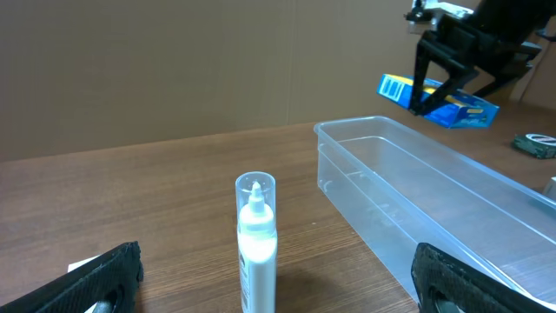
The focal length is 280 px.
In cm, how far is the small bottle from the fingertips along x, y and z, given camera axes x right, y down, z forward? Positive values mean it lies in that axis's positive direction from the fingertips.
-1.0, 0.6, 9.8
